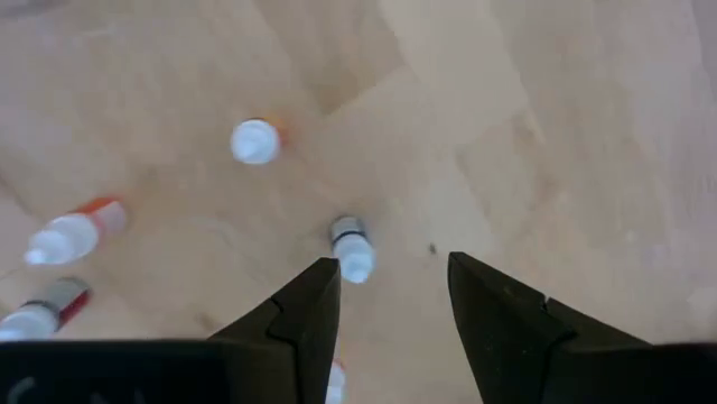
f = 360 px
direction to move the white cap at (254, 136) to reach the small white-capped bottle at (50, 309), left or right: left
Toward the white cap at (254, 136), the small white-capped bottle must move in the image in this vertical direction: up.
